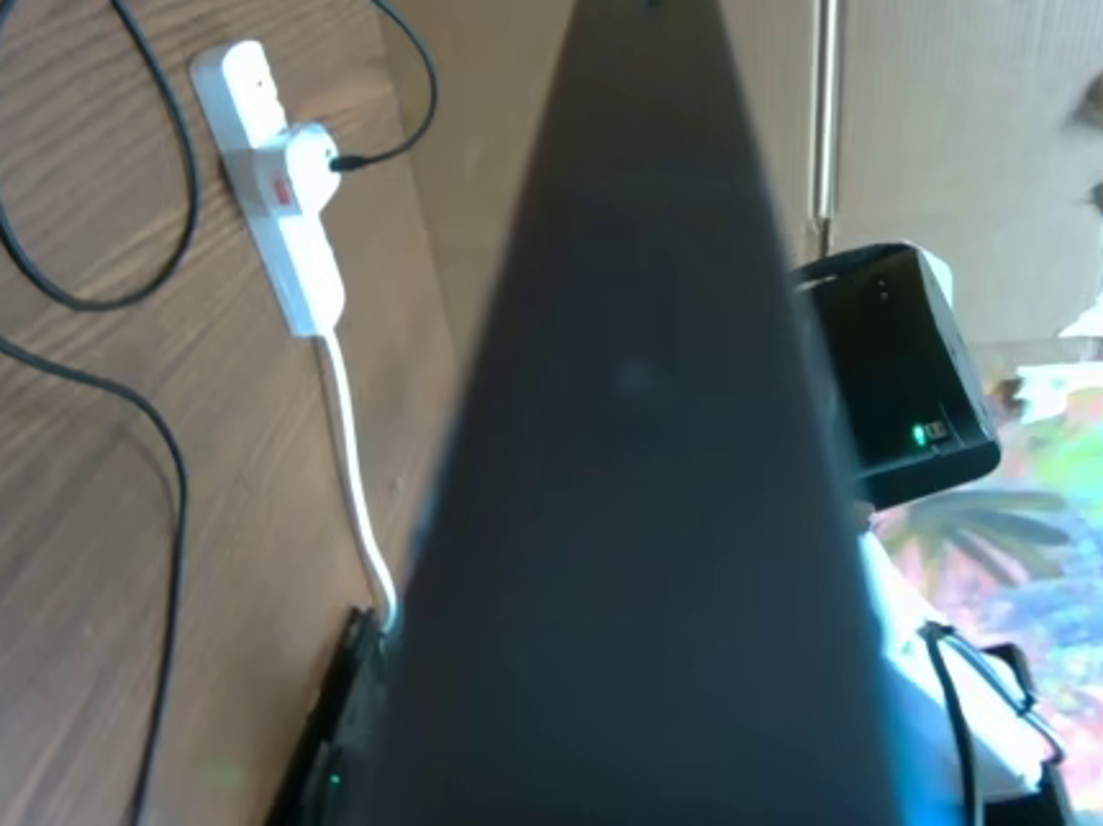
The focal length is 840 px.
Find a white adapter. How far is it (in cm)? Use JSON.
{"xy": [286, 180], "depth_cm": 52.9}
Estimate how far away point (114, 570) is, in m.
0.414
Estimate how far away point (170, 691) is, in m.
0.454
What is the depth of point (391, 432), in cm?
79.8
